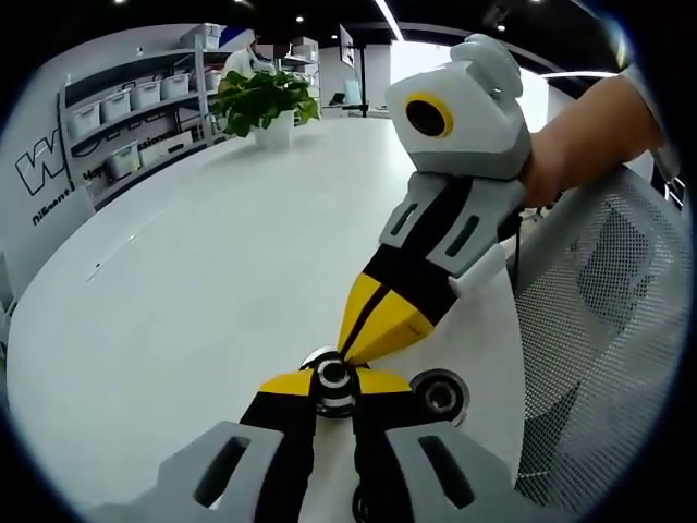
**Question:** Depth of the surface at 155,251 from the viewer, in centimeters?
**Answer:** 25.6 cm

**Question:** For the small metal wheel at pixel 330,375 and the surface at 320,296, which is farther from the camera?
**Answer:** the surface at 320,296

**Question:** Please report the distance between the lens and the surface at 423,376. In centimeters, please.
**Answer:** 12.3 cm

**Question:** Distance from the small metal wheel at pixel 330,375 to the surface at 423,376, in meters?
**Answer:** 0.056 m

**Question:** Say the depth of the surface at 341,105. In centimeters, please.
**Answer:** 162.6 cm

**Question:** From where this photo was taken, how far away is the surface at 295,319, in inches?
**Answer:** 7.0 in

